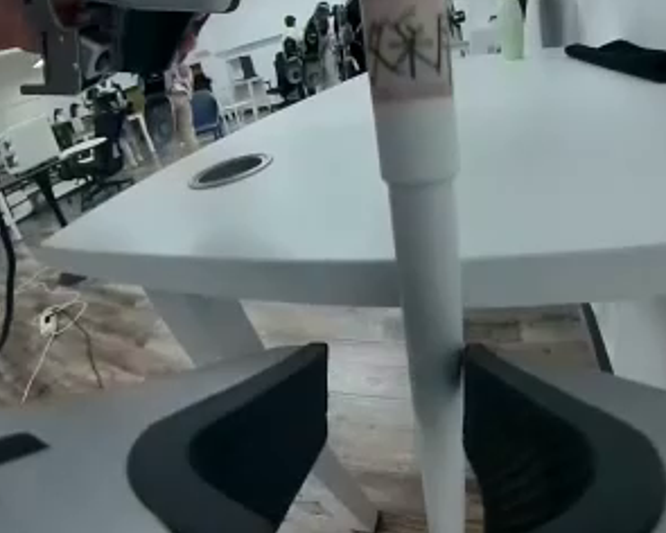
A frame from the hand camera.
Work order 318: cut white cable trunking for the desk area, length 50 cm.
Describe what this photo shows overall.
A gripper is close to a long white tube-like object that has dark markings on a tan band near its top. Behind it is a white table with a dark item and a pale green bottle-like object on it. Further back is a cluttered room with a wooden-looking floor, chairs and other equipment.

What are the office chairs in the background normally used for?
They are normally used for sitting on, usually while working at a desk.

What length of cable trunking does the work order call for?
The work order calls for a length of 50 cm.

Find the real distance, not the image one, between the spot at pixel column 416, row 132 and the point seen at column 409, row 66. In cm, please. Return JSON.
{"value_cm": 1.8}

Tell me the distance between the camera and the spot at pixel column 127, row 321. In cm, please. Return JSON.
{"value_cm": 161.8}

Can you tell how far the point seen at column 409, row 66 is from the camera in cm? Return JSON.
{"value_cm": 7.7}

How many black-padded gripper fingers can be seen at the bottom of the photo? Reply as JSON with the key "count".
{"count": 2}

